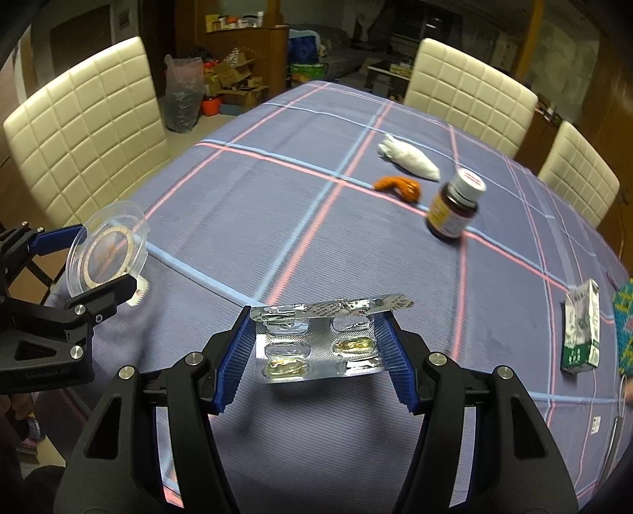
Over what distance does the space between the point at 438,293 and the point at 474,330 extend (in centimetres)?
5.0

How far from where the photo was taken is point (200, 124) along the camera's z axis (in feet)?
6.030

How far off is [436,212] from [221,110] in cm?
242.7

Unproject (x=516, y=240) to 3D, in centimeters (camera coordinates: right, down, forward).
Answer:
(27.2, -1.7, 24.8)

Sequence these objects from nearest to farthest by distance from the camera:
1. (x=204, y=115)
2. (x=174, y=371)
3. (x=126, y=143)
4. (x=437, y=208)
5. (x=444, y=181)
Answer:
(x=174, y=371)
(x=437, y=208)
(x=444, y=181)
(x=126, y=143)
(x=204, y=115)

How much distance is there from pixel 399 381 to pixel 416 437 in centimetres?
9.9

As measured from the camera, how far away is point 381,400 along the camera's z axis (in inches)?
5.43

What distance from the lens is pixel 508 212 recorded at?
0.281 metres

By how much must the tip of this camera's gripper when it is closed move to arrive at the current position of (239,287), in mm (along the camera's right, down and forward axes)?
(-58, -11, 47)

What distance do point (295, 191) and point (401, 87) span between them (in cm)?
333.1

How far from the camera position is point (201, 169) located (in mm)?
255

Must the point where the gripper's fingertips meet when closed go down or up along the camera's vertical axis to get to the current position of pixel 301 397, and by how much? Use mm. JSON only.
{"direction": "down", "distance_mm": 55}

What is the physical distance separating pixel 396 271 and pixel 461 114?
2.179 feet

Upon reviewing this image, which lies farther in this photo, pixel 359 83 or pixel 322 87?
pixel 359 83

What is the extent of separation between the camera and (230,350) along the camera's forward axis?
7.9 centimetres

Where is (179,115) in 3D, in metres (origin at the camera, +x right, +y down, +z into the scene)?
(-1.183, -1.202, 1.630)

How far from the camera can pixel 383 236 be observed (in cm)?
22.1

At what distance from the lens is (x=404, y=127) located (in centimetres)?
37.9

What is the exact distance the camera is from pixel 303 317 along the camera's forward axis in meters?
0.110

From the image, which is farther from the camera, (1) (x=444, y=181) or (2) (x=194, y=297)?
(1) (x=444, y=181)

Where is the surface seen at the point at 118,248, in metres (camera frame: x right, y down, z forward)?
(-0.148, -0.003, 0.139)

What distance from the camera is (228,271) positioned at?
18.3 cm

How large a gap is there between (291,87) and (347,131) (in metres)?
2.468

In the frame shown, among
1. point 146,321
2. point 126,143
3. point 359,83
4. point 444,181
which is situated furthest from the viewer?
point 359,83

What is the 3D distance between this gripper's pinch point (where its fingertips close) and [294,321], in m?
0.016

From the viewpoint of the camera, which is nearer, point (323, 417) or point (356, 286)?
point (323, 417)

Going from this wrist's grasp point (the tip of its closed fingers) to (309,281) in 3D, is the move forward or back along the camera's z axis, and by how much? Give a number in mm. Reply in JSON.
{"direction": "forward", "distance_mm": 57}
